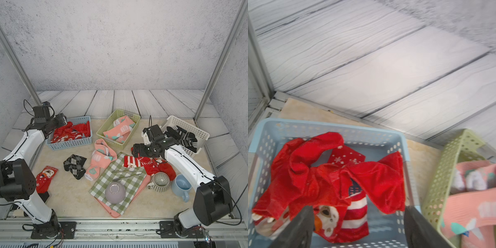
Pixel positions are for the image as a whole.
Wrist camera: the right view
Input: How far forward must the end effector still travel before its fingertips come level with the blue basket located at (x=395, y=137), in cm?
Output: 21.8
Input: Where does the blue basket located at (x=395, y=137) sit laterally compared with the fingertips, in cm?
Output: right by 9.6
